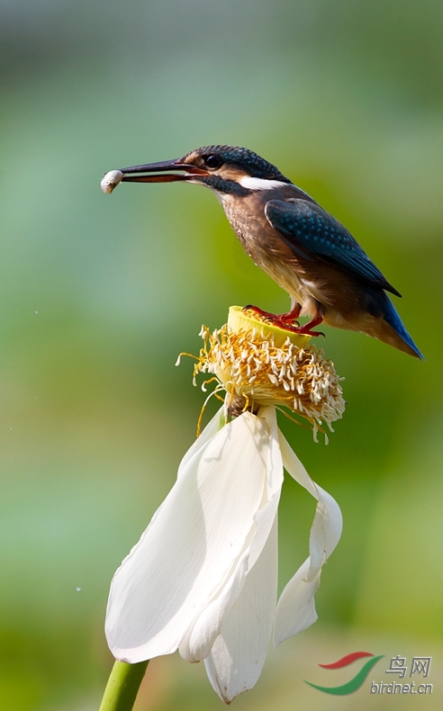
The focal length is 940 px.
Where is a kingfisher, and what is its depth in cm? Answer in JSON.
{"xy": [288, 242], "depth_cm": 49.4}
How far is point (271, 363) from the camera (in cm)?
42.3
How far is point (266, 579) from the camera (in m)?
0.399
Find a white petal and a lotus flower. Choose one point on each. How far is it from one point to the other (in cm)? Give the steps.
White petal: at (189, 544), depth ≈ 40.2 cm
Lotus flower: at (222, 547), depth ≈ 40.0 cm
Gap in the image plane ≈ 1.4 cm
Depth gap = 40.2 - 40.0 = 0.2 cm
Straight-line distance = √(gap in the image plane² + depth gap²) = √(1.4² + 0.2²) = 1.4 cm
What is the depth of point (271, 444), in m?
0.419
